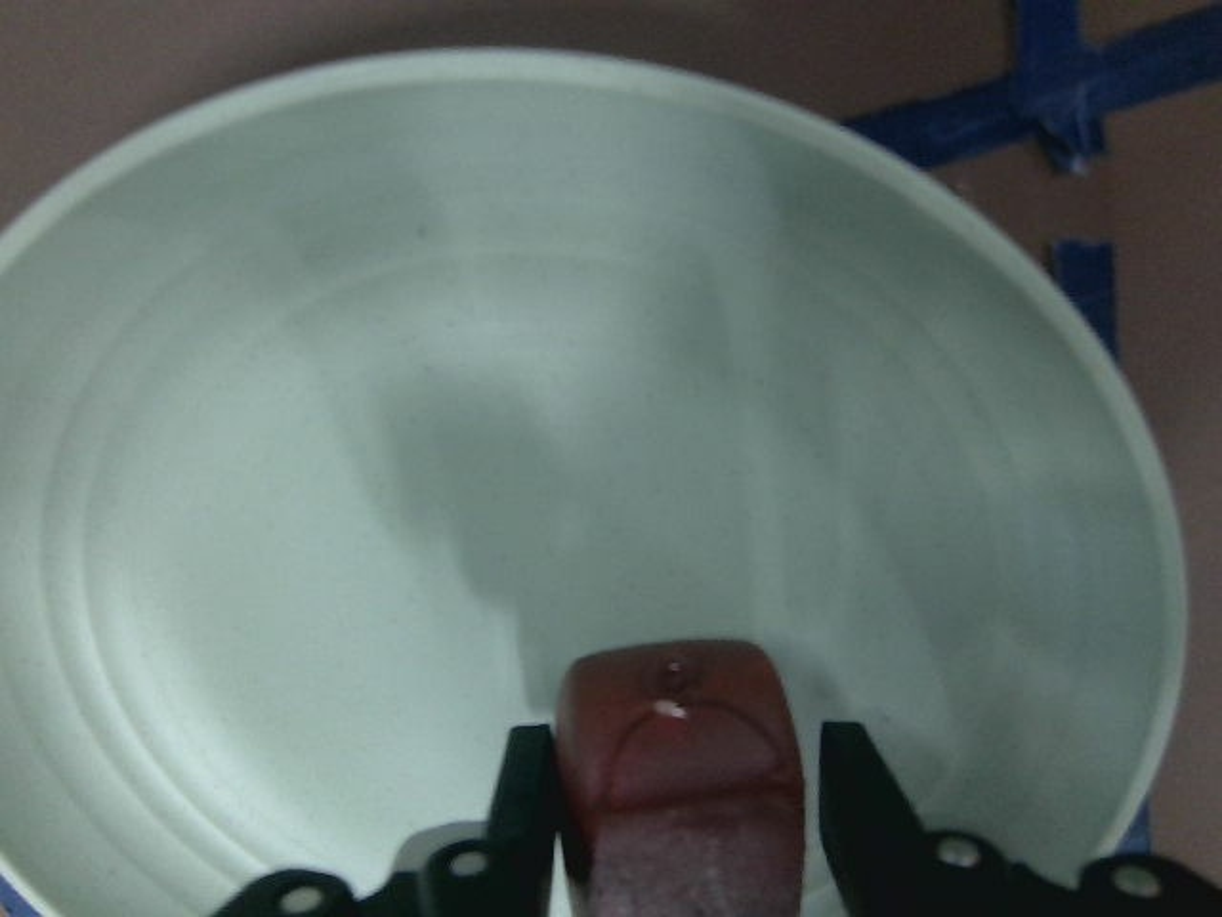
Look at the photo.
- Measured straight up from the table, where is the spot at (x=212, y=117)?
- Approximately 0.03 metres.
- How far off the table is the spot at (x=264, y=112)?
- Approximately 0.03 metres.
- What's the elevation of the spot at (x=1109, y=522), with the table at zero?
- Approximately 0.02 metres.
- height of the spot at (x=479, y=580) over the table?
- Approximately 0.00 metres.
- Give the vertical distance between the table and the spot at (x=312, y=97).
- Approximately 0.03 metres.
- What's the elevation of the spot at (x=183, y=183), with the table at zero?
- Approximately 0.02 metres.
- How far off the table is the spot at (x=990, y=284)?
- Approximately 0.02 metres.
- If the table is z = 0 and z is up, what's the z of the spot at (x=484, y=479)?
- Approximately 0.00 metres.
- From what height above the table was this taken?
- Approximately 0.13 metres.
